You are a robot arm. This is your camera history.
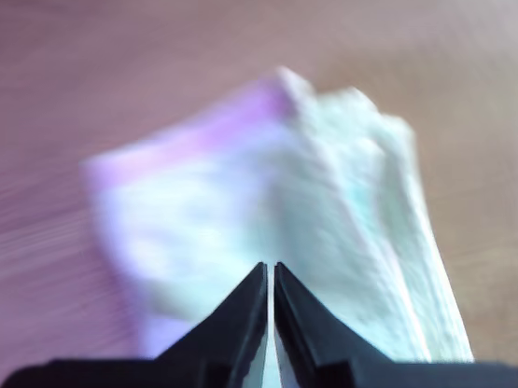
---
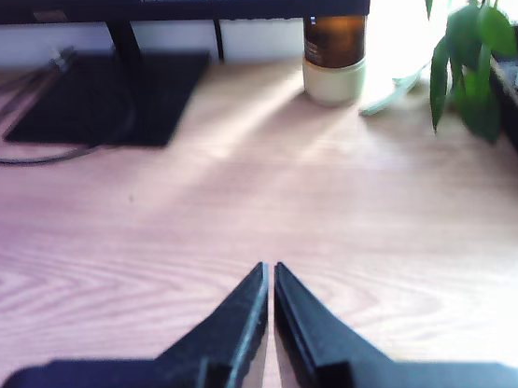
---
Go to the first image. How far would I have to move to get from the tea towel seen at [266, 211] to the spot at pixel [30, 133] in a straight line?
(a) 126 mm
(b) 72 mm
(a) 126 mm
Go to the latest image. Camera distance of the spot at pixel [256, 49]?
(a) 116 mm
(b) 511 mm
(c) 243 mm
(b) 511 mm
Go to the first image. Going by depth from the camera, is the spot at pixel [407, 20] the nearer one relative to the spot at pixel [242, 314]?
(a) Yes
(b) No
(b) No
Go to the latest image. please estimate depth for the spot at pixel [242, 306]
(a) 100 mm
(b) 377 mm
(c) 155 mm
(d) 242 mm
(a) 100 mm
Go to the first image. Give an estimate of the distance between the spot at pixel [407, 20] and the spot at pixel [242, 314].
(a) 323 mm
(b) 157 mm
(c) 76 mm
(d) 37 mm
(b) 157 mm
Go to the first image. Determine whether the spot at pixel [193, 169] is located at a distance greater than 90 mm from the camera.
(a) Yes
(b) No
(a) Yes
